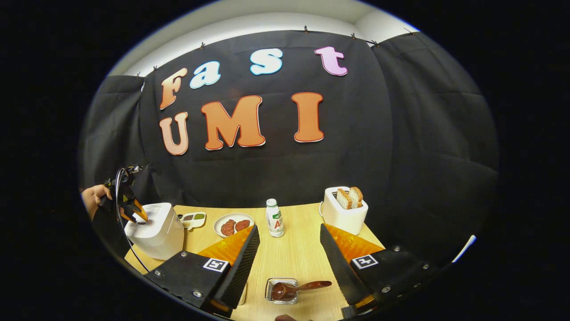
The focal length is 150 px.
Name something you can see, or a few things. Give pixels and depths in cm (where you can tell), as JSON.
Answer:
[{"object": "small clear box", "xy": [279, 290]}, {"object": "small bottle", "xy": [274, 218], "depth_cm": 49.7}, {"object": "wooden table", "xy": [294, 258], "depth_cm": 40.1}, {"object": "cooker", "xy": [156, 229]}, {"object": "divided dish", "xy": [192, 218], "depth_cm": 64.8}]

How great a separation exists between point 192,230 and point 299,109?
36.76 inches

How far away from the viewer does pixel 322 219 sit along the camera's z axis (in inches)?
24.42

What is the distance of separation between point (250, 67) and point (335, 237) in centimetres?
91.0

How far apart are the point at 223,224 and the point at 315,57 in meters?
1.169

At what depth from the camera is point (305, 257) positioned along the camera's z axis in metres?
0.398

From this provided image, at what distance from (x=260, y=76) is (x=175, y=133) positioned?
69.3cm

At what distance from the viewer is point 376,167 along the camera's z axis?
2.572 feet

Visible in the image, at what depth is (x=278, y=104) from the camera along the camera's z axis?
2.292ft

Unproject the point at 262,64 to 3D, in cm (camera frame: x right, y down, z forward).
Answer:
(-13.7, -64.7, 62.3)

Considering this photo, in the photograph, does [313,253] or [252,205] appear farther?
[252,205]

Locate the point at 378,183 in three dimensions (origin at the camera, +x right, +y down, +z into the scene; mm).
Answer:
(616, 152, 800)

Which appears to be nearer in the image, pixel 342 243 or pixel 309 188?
pixel 342 243

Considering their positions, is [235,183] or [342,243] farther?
[235,183]

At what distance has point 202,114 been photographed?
2.296ft

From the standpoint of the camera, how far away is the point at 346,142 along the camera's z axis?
0.759 m

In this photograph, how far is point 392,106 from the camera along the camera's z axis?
0.648 meters

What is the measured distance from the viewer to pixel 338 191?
527 millimetres
